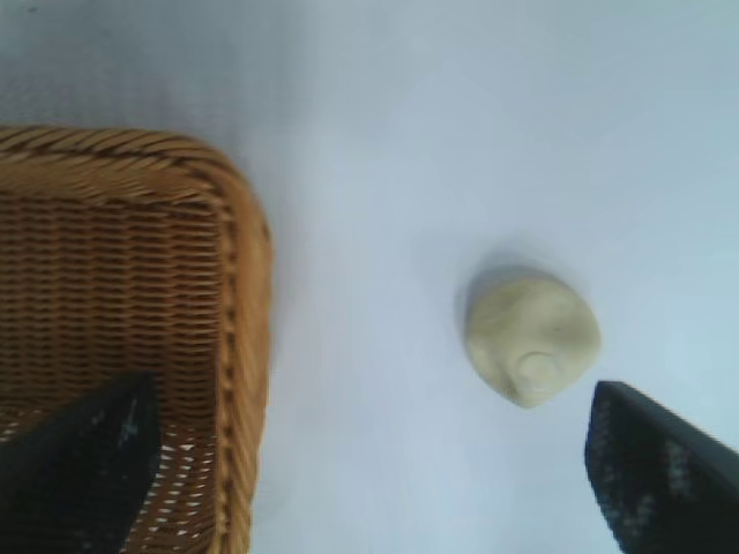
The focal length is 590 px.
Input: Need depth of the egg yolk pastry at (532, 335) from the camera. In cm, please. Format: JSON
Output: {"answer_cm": 25.7}
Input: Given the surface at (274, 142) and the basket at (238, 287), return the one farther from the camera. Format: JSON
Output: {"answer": "surface at (274, 142)"}
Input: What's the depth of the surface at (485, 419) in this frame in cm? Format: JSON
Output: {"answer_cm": 31.4}
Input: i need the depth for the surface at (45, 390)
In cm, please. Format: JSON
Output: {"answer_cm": 33.5}
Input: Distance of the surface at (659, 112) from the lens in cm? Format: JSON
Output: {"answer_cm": 27.8}
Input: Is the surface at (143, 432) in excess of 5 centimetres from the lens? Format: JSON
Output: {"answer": true}
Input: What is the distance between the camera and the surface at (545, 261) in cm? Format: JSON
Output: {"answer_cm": 29.5}
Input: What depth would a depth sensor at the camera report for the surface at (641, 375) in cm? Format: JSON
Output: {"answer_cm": 30.0}
